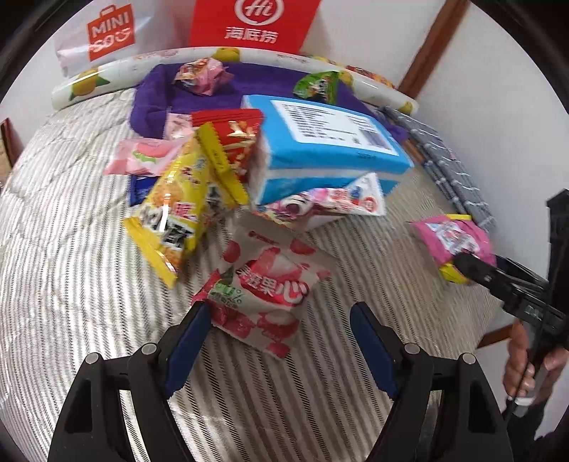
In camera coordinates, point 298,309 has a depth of 120 mm.
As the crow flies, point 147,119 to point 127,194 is 69 mm.
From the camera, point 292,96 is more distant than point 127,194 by 154 mm.
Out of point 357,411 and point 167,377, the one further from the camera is point 357,411.
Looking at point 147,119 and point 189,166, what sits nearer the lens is point 189,166.
